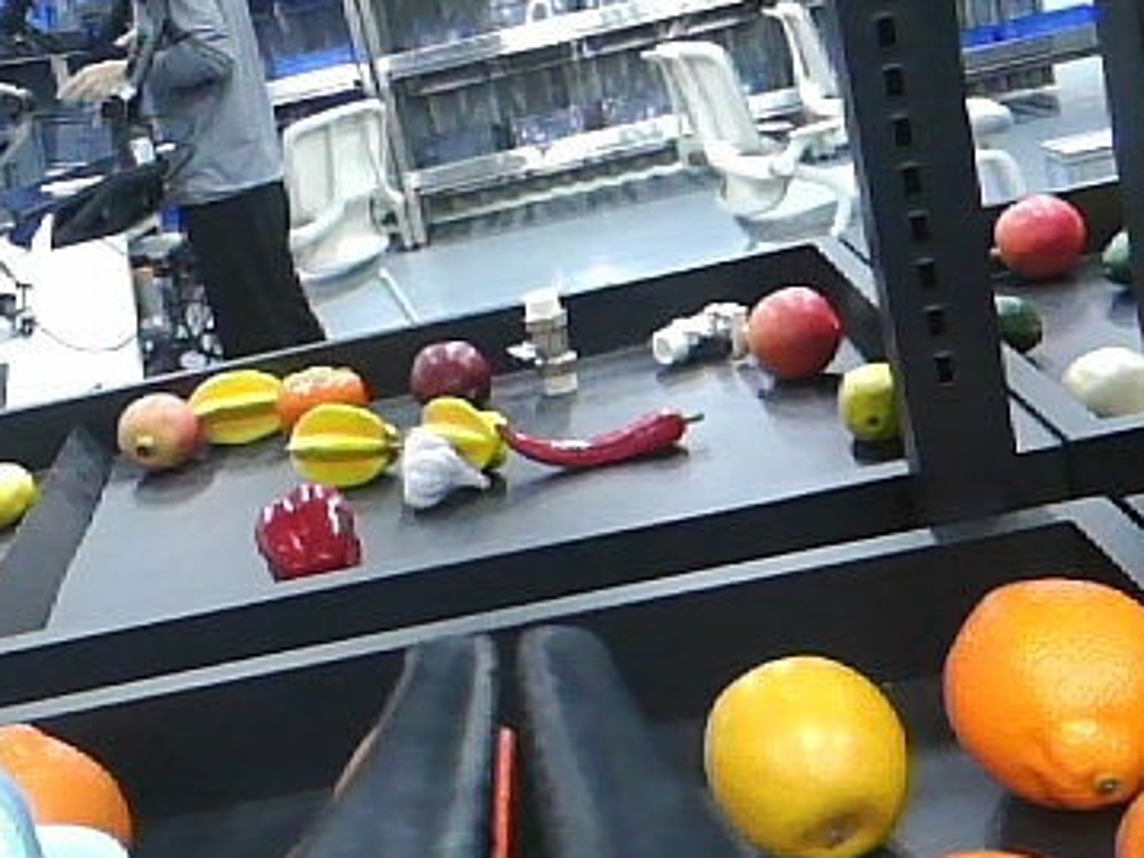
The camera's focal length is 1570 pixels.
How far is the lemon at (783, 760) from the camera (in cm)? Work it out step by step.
Real size ≈ 8.5 cm
Edges: (705, 760), (906, 760)
Size in pixels = 906 − 705 = 201 px
Distance from the camera = focal length × real size ÷ size in pixels = 1570 × 8.5 ÷ 201 = 66.4 cm
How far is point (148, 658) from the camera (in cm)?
97.4
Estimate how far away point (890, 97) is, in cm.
75.8
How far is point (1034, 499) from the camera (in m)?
0.864
